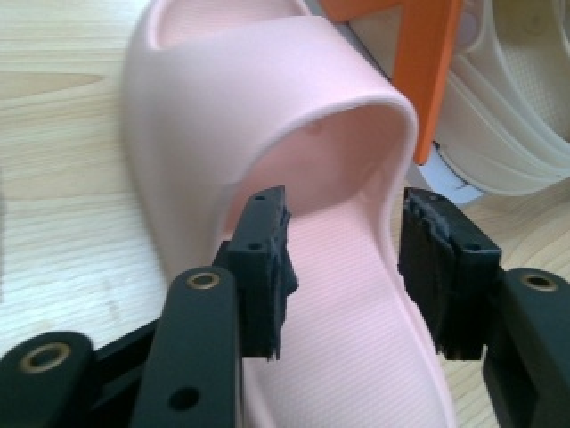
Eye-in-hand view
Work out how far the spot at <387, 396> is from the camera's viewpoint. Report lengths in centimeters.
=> ~13.3 centimeters
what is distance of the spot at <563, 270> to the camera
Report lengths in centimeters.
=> ~24.1 centimeters
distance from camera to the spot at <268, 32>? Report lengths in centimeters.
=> ~13.7 centimeters
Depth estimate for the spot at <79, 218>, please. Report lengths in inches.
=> ~6.4 inches
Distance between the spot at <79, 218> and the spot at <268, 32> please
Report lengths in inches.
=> ~4.1 inches
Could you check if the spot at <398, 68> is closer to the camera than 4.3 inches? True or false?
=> false
